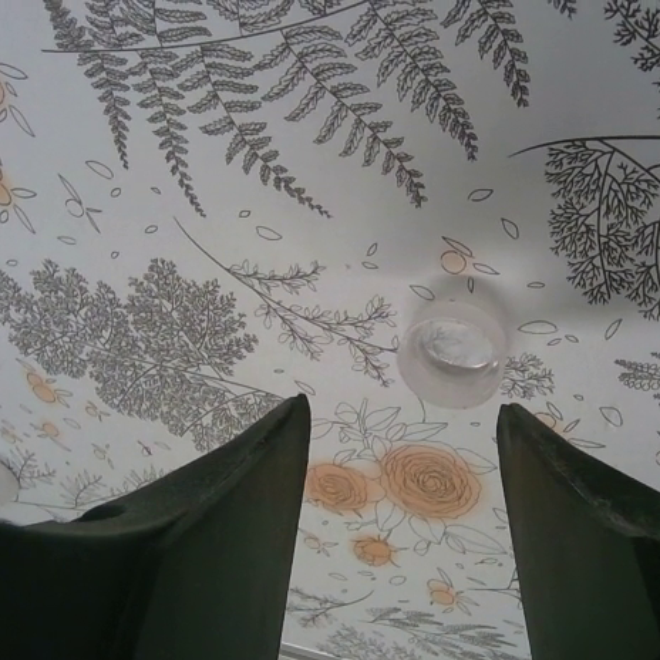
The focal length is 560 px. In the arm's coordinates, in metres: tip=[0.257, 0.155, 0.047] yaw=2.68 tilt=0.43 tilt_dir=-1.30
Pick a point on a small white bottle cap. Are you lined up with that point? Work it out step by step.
Small white bottle cap: pixel (453, 349)
Where the gripper would land: (437, 341)
Gap right in the picture ≈ 0.005 m
Gap up in the picture ≈ -0.002 m
Picture right, in the arm's axes = (cos(yaw), sin(yaw)) = (cos(2.68), sin(2.68)) = (-0.895, 0.445)
Picture up, in the arm's axes = (-sin(yaw), cos(yaw)) = (-0.445, -0.895)
Move = gap right · picture right + gap up · picture up = 0.005 · (-0.895, 0.445) + (-0.002) · (-0.445, -0.895) = (-0.004, 0.004) m
Goal = tip + move = (0.257, 0.155) + (-0.004, 0.004) = (0.253, 0.159) m
Length of the move = √((-0.004)² + 0.004²) = 0.006 m
Lined up (within 0.02 m)? 0.006 < 0.02, so yes
